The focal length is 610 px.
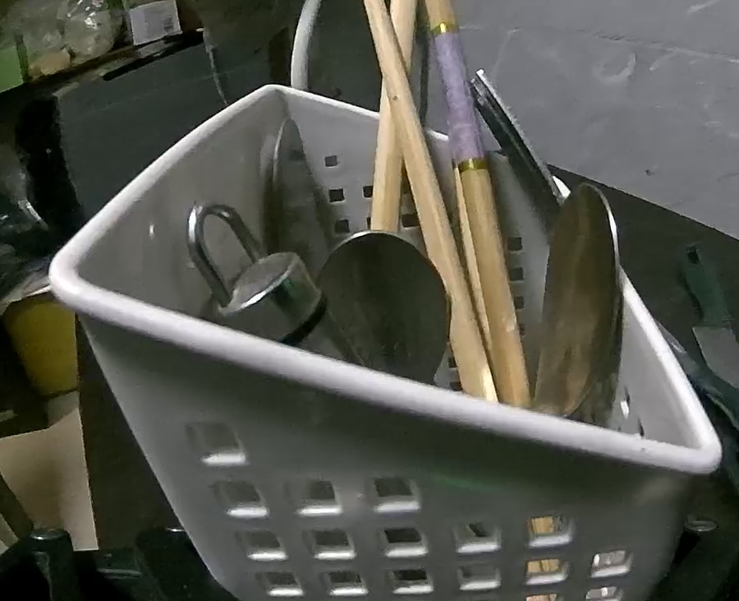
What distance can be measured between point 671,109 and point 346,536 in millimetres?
486

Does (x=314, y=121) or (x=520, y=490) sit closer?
(x=520, y=490)

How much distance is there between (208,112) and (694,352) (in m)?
1.001

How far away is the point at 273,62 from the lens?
0.881 meters

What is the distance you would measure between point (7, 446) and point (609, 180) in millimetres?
1656

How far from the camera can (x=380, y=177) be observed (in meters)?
0.143

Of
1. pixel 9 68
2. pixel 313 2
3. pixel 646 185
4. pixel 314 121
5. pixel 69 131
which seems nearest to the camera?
pixel 314 121

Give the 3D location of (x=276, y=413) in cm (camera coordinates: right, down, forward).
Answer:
(-1.1, 1.2, 6.8)

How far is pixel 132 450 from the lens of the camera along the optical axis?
0.302 m

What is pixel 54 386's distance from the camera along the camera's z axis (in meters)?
1.618

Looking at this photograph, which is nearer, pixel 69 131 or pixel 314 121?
pixel 314 121

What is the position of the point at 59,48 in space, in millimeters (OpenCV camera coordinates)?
(-1007, -810, 1675)

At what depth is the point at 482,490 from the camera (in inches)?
2.75

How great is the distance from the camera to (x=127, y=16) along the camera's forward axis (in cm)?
170.7

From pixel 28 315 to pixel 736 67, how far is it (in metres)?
1.664

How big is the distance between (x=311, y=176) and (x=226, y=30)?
61.5 cm

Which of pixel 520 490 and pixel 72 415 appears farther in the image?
pixel 72 415

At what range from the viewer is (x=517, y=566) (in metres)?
0.076

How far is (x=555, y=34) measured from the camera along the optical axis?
0.544 m

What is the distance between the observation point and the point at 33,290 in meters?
1.488

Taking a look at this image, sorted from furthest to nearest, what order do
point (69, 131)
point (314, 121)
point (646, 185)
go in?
point (69, 131), point (646, 185), point (314, 121)

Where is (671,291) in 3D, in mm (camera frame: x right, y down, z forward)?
(196, -8, 369)

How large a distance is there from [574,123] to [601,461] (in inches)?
22.13
